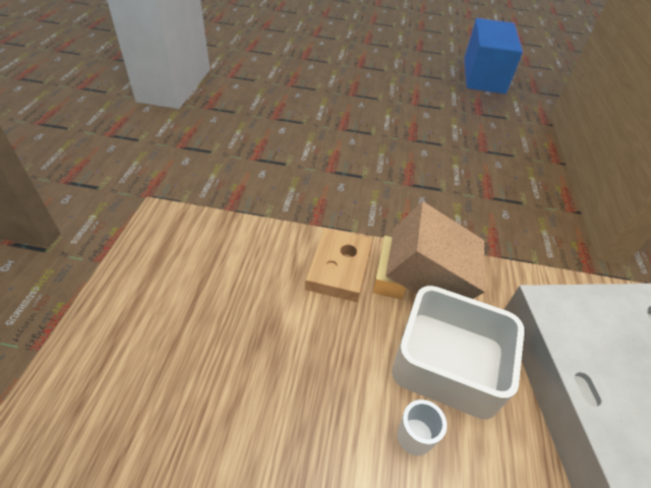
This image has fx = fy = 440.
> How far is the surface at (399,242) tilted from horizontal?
64 deg
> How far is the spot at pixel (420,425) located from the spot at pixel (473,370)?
3.0 inches
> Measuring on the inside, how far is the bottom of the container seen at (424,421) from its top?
1.2 inches
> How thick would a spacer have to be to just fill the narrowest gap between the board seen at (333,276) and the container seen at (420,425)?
4.7 inches
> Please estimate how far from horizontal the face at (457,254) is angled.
26 deg
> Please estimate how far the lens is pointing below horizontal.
47 deg
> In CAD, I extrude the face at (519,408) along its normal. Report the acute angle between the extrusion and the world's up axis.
0 deg
